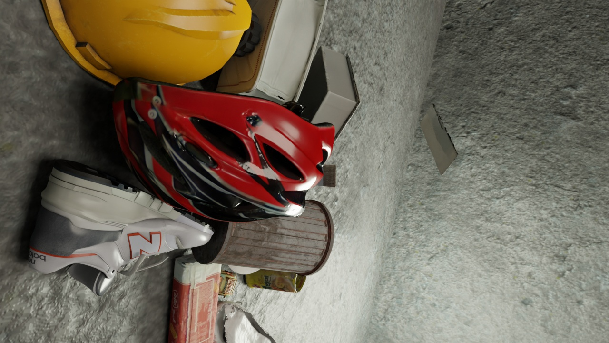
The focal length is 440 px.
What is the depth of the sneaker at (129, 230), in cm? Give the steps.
Opposite edges: (49, 174), (208, 241)
Physical size parallel to the image plane ≈ 20.1 cm
Size in the image = √((208 - 49)² + (241 - 174)²) = 173 px
Depth = focal length × physical size / size in the image = 440 × 20.1 / 173 = 51.1 cm
